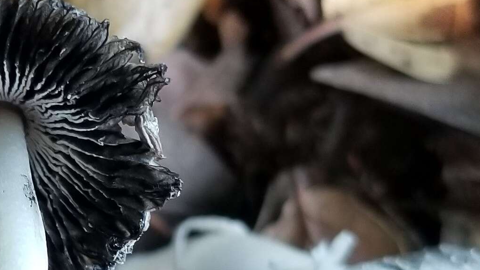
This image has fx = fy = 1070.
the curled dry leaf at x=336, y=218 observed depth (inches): 5.5
